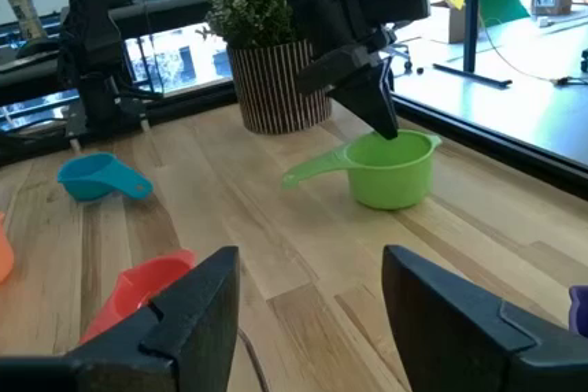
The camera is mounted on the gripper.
If this photo were flipped vertically, would the separate red cup located at (151, 276) appear on the right or left side of the gripper?
Left.
To retreat from the separate red cup located at (151, 276), should a gripper at the image's centre head left or right in the picture?
Right.
If a function returns true when its first argument is nearer the camera, does `check(the separate red cup located at (151, 276), the blue cup located at (93, 174))` return true?
Yes.
